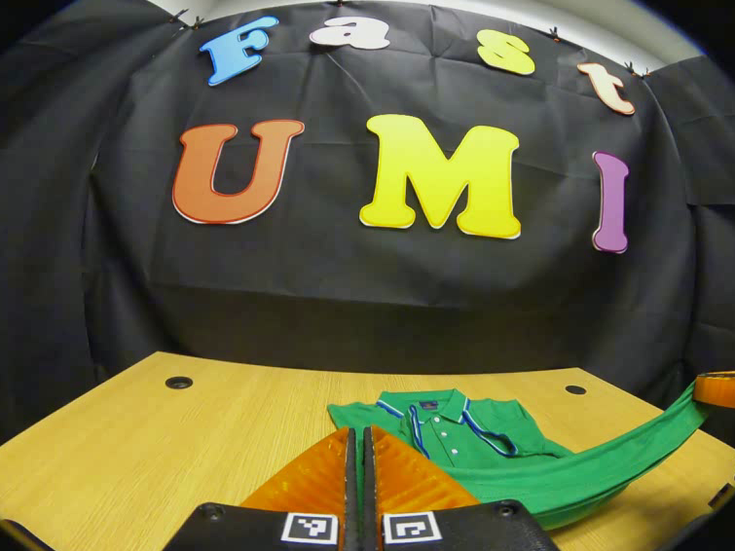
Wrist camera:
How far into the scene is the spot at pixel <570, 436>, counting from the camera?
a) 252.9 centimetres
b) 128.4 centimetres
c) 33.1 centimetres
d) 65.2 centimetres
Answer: c
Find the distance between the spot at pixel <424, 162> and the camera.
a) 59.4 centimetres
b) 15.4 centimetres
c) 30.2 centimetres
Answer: a
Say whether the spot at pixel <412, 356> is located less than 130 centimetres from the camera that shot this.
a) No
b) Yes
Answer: b
